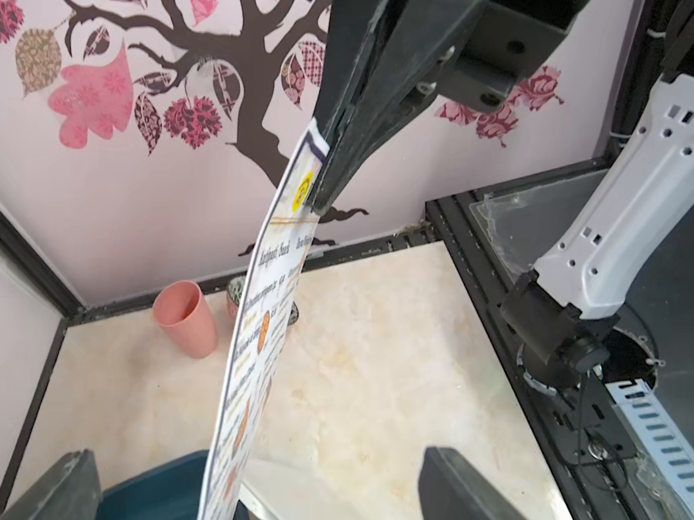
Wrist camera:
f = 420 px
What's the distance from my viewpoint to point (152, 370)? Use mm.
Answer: roughly 647 millimetres
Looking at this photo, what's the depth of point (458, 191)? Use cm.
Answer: roughly 80.2 centimetres
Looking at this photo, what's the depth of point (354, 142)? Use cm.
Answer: roughly 14.7 centimetres
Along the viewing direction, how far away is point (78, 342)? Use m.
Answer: roughly 0.704 metres
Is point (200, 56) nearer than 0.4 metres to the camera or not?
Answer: no
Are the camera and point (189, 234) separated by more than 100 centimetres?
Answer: no
